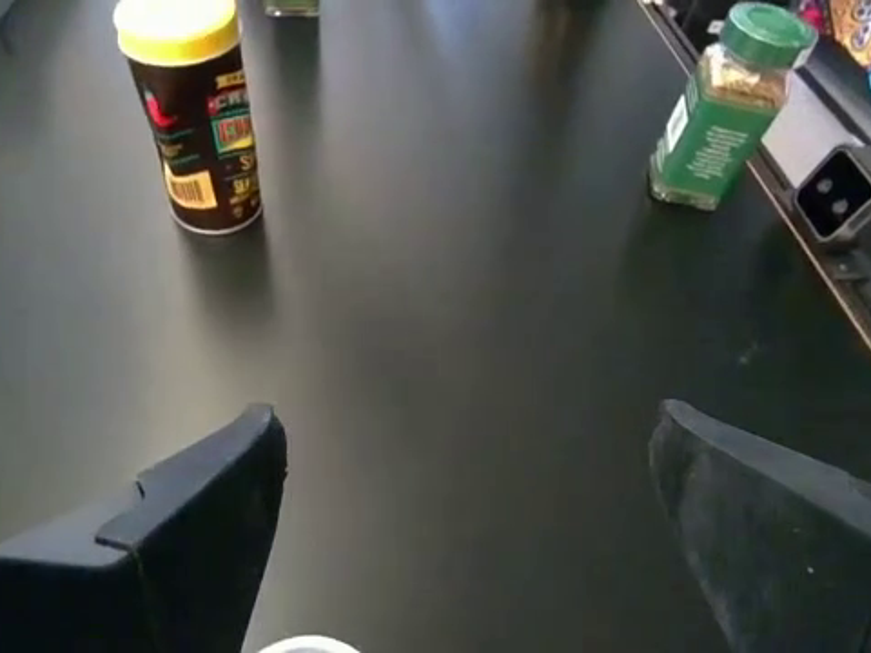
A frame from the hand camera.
- To centre the green-lidded jar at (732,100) by trimming the frame, which side should I trim, left or right?
= left
- A hand reaching in from which edge of the photo is more likely to knock the green-lidded jar, right or left?
= right
- Which way should the camera pan to bring the green lid to the middle of the frame: right or left?
= right
